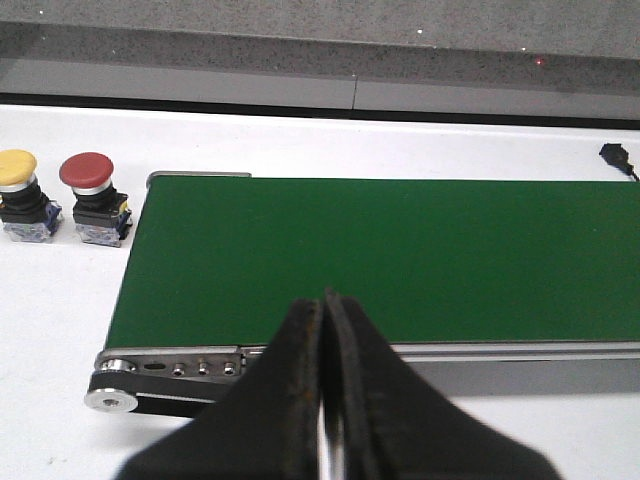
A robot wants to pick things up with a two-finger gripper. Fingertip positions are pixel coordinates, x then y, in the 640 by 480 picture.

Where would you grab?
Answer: [[55, 207], [134, 185]]

